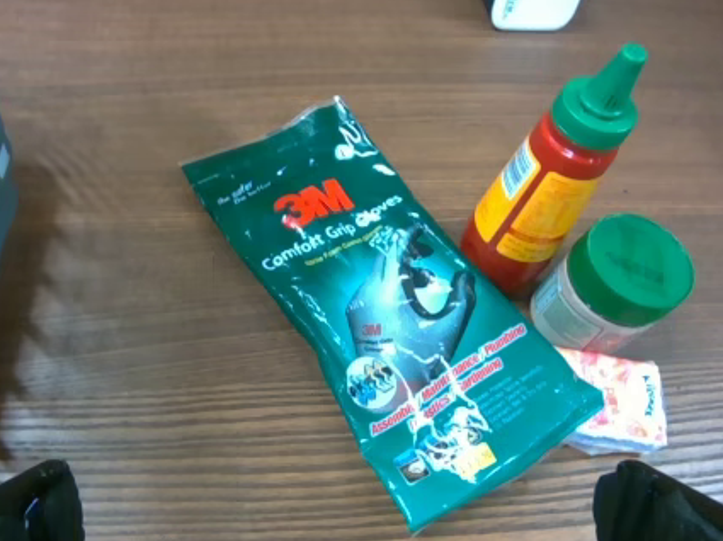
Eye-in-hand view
How far is the small jar from the end effector fingertips in m? Just the number.
0.264
The packet near (460, 393) within 0.1 m of the fingers' ends?
nope
